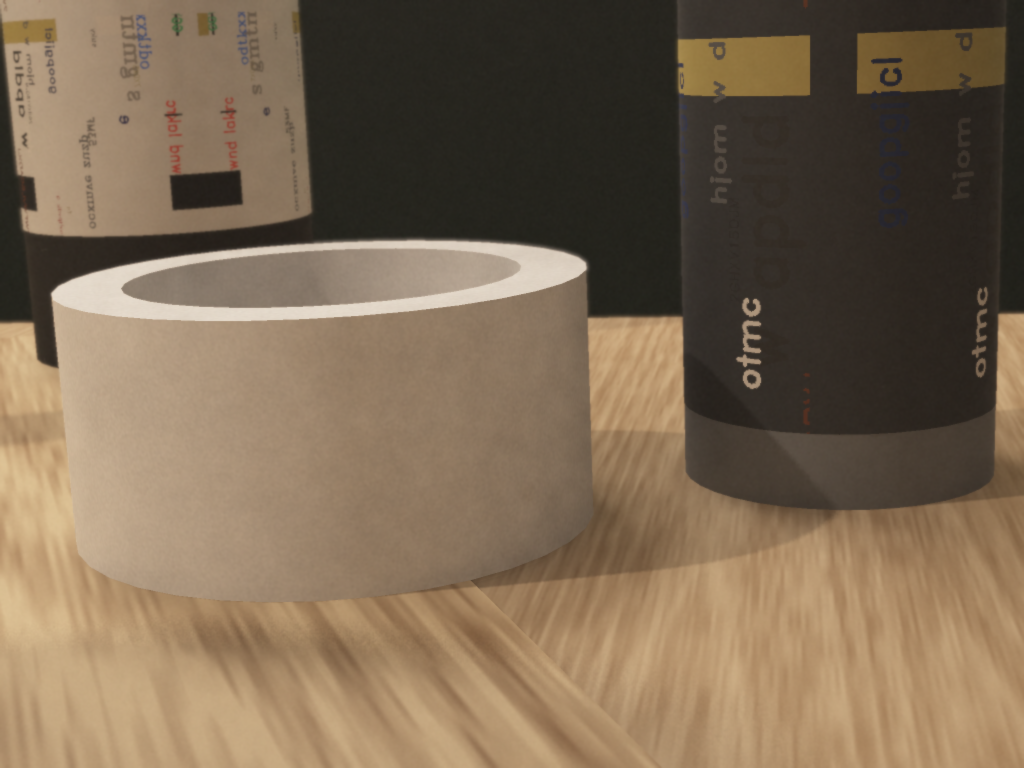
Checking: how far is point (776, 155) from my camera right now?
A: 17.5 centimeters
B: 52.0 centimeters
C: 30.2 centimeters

C: 30.2 centimeters

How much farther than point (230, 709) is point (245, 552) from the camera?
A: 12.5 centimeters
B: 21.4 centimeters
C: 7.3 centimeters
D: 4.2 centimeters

D: 4.2 centimeters

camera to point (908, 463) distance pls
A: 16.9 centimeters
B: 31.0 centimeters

B: 31.0 centimeters

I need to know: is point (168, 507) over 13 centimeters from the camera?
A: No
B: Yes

B: Yes

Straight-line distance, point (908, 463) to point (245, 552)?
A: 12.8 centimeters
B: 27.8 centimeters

A: 12.8 centimeters

